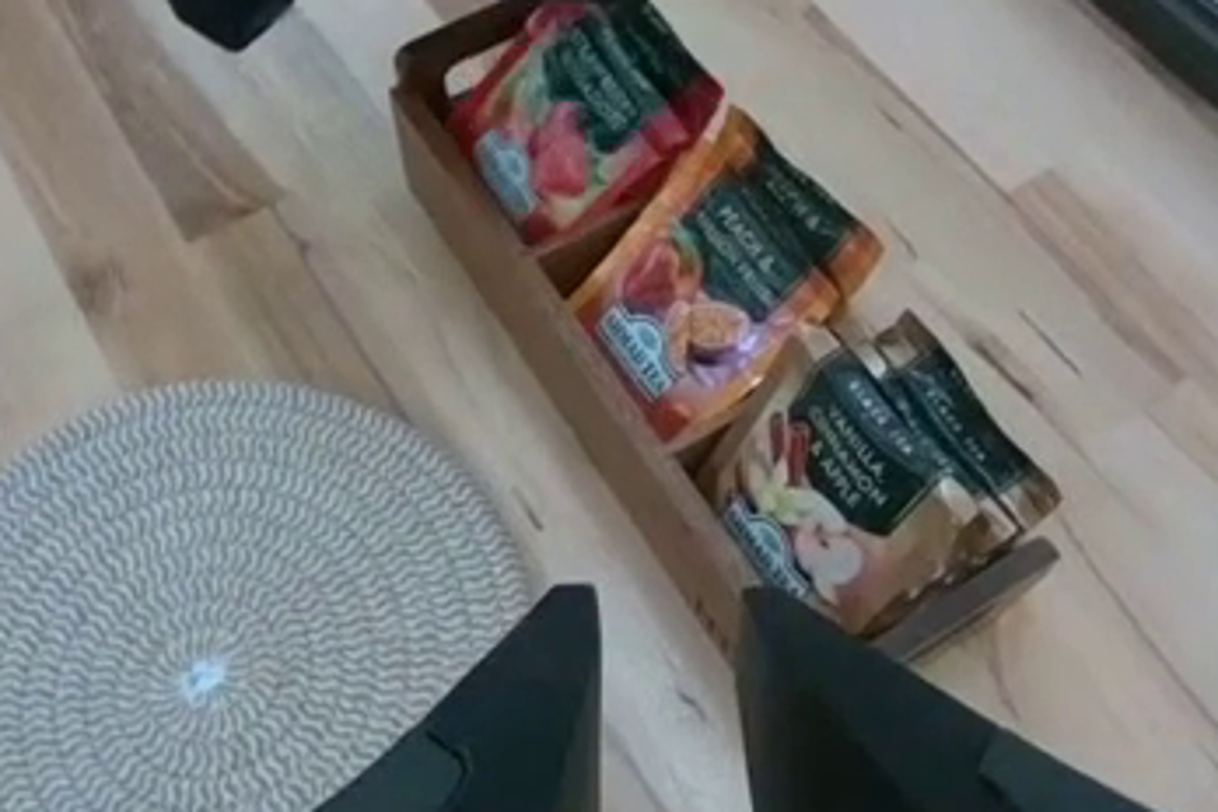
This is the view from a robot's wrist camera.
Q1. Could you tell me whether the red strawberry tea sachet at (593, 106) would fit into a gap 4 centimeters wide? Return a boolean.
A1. false

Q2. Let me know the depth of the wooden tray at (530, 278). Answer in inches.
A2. Approximately 13.5 inches.

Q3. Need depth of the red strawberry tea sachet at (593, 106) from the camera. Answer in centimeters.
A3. That's 35.4 centimeters.

